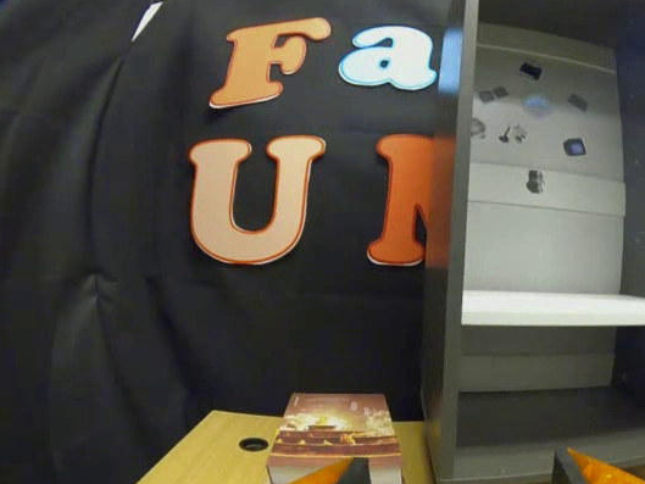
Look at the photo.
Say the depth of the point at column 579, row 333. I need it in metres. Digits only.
0.543
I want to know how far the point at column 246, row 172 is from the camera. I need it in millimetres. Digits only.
875
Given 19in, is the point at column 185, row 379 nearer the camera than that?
no
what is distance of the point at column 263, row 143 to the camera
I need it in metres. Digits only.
0.874
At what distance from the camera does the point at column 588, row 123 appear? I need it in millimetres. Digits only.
598
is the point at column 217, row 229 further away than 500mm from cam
yes
